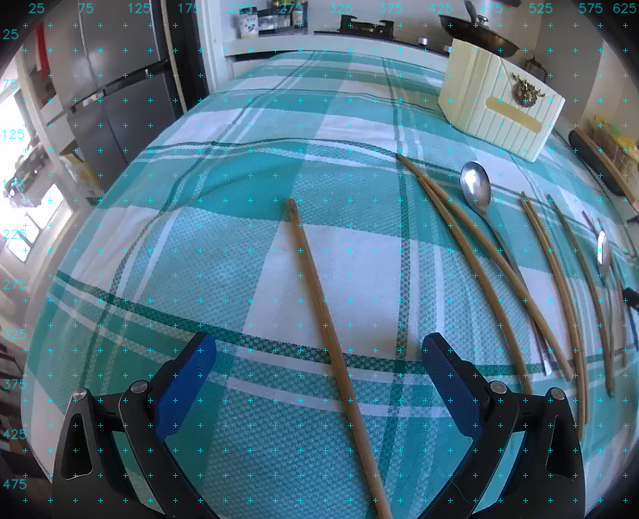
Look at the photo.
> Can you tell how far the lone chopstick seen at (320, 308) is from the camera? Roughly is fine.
122 mm
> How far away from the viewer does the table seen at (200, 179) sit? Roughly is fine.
174 mm
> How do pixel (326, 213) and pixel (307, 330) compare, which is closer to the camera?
Pixel (307, 330)
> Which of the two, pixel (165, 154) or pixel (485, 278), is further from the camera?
Pixel (165, 154)
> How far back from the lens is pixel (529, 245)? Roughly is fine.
151 mm
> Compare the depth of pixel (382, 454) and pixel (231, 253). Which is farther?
Pixel (231, 253)
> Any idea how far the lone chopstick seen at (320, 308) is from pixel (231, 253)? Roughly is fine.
62 mm
